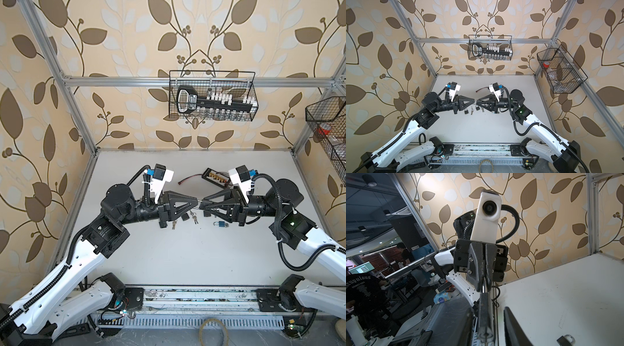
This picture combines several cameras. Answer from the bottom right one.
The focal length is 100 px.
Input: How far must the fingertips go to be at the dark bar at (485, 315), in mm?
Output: About 17 millimeters from the dark bar at (485, 315).
